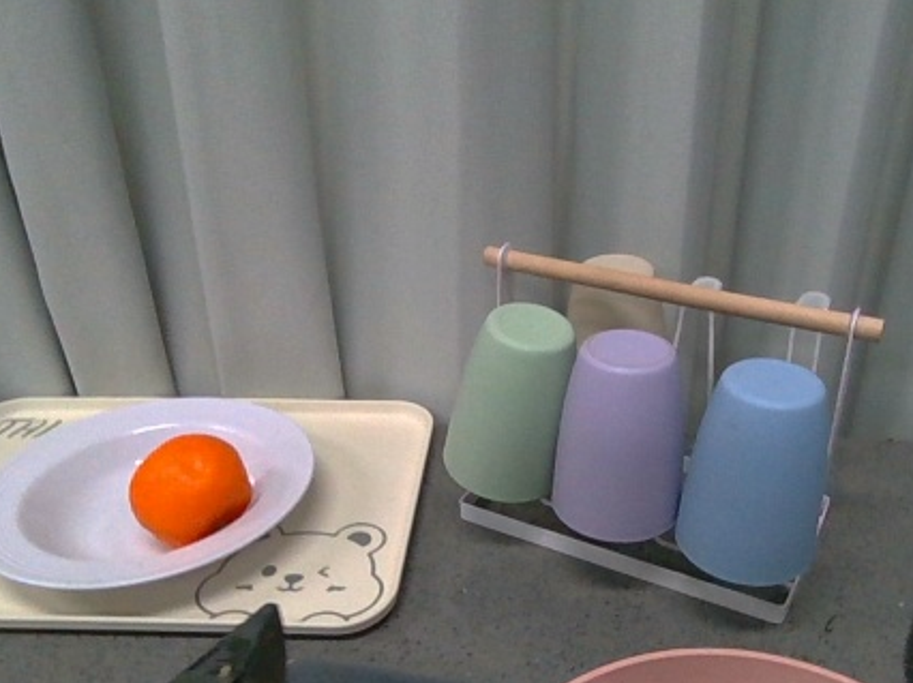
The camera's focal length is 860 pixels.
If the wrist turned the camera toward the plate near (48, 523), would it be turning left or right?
left
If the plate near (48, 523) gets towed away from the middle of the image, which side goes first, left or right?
left
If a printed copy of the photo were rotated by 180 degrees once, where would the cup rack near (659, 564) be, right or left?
left
